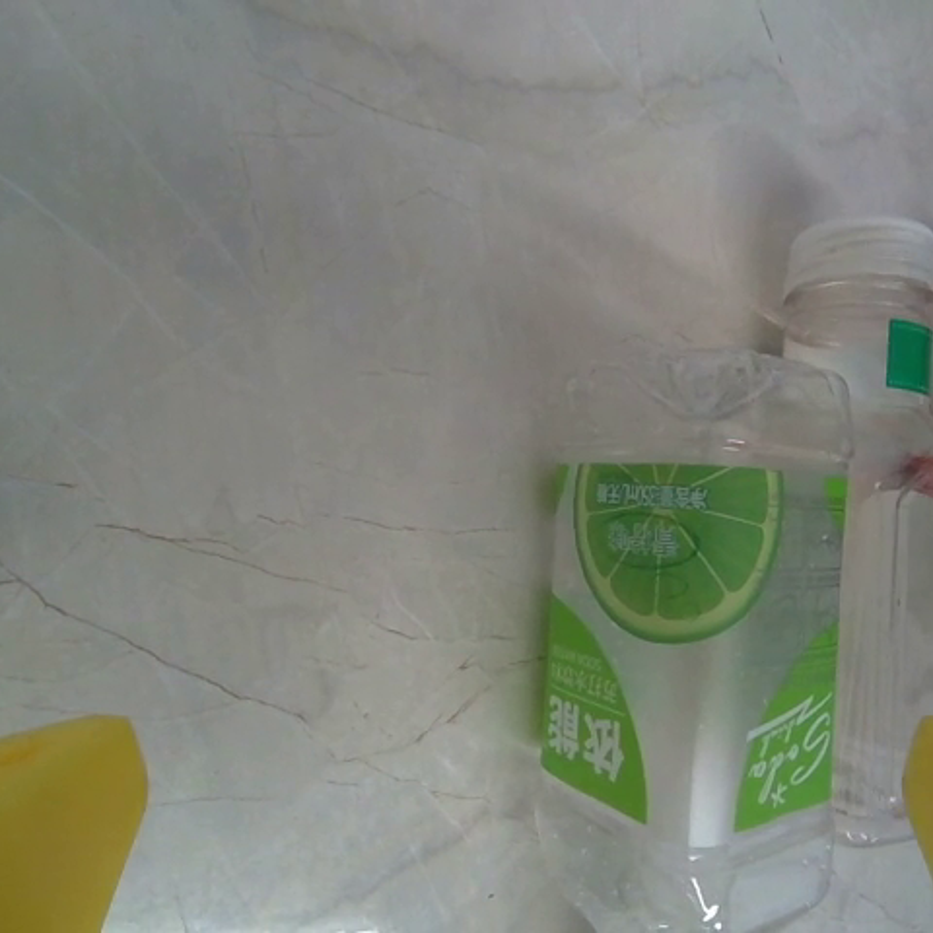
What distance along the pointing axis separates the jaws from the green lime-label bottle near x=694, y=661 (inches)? 1.9 in
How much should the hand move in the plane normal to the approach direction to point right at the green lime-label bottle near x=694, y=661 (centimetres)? Right: 3.3 cm and down: 2.5 cm
